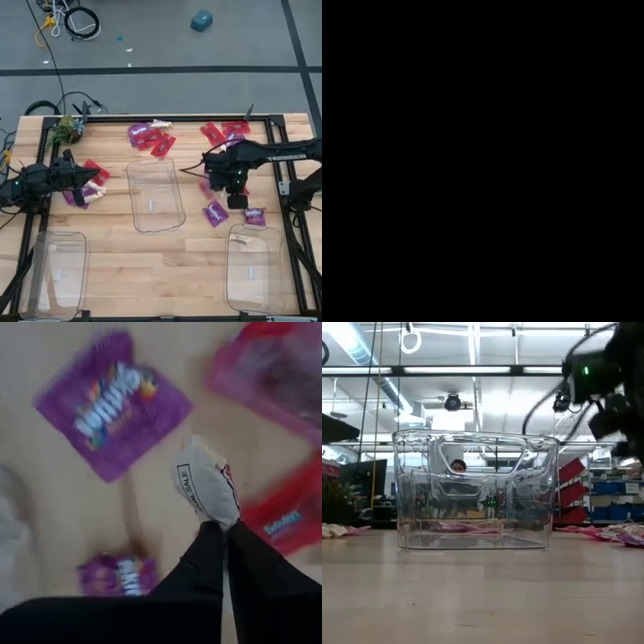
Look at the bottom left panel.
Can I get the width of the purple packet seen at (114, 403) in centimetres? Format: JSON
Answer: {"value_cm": 7.5}
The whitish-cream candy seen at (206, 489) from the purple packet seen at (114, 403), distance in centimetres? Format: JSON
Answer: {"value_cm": 11.0}
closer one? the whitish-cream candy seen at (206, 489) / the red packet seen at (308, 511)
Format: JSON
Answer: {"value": "whitish-cream candy"}
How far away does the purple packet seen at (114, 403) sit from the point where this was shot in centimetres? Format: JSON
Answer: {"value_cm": 18.4}
